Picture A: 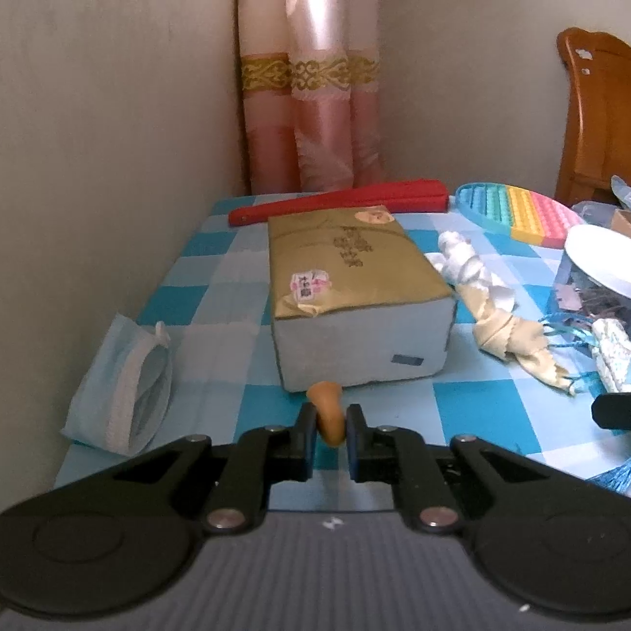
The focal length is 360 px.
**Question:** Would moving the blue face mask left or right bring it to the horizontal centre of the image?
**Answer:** Right.

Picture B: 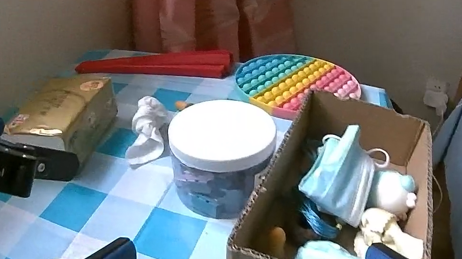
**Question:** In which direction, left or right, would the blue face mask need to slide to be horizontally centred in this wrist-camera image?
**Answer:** Left.

